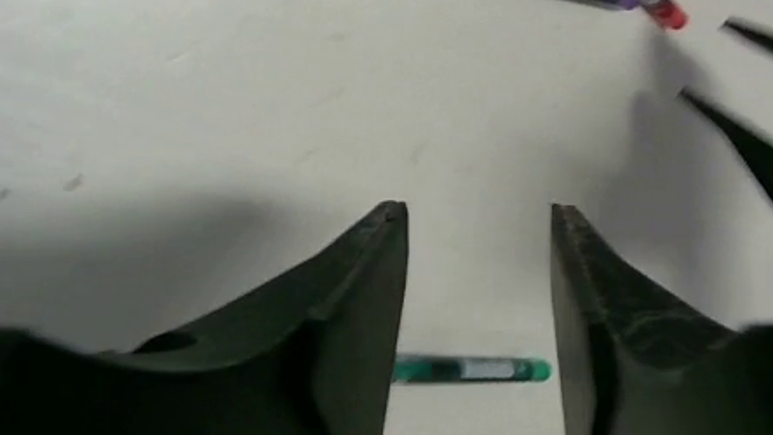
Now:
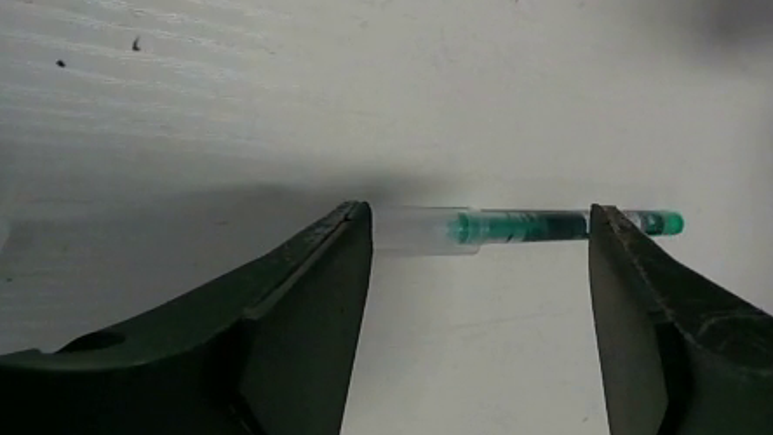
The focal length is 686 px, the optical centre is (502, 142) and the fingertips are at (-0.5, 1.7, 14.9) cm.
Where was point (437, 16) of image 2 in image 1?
[348, 171]
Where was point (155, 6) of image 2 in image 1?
[100, 148]
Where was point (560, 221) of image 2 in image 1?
[442, 366]
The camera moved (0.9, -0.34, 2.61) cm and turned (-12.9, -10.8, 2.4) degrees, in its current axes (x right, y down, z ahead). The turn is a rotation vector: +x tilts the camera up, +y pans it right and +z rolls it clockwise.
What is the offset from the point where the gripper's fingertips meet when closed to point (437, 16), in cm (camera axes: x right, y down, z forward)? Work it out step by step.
Same point in image 1: (348, 171)
Lens distortion: small
Corrected for the turn = (348, 171) rotated by (12.9, 10.8, -2.4) degrees = (477, 20)
Shift in x = 477 - 437 = 40 px
Pixels from centre = 477 - 502 = -25 px
Depth = (focal length · move right - pixels from centre · move ahead) / shift = (686 · 0.9 - (-25) · 2.61) / 40 = (617.4 - (-65.25)) / 40 = 682.65 / 40 = 17.1 cm
Right of the camera = (x - centre x) · depth / focal length = (437 - 502) · 17.1 / 686 = -1.6 cm
Down from the camera = (y - centre y) · depth / focal length = (16 - 142) · 17.1 / 686 = -3.1 cm
Offset = (right, down, depth) - fingertips = (-1.6, -3.1, 17.1) - (-0.5, 1.7, 14.9) = (-1.1, -4.8, 2.2) cm
Between the fingers? no
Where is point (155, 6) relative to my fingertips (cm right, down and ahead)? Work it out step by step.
Same point in image 1: (100, 148)
Lens distortion: small
Corrected for the turn = (100, 148) rotated by (12.9, 10.8, -2.4) degrees = (250, 10)
Shift in x = 250 - 155 = 95 px
Pixels from centre = 250 - 502 = -252 px
Depth = (focal length · move right - pixels from centre · move ahead) / shift = (686 · 0.9 - (-252) · 2.61) / 95 = (617.4 - (-657.72)) / 95 = 1275.12 / 95 = 13.4 cm
Right of the camera = (x - centre x) · depth / focal length = (155 - 502) · 13.4 / 686 = -6.8 cm
Down from the camera = (y - centre y) · depth / focal length = (6 - 142) · 13.4 / 686 = -2.7 cm
Offset = (right, down, depth) - fingertips = (-6.8, -2.7, 13.4) - (-0.5, 1.7, 14.9) = (-6.3, -4.4, -1.5) cm
Between the fingers? no
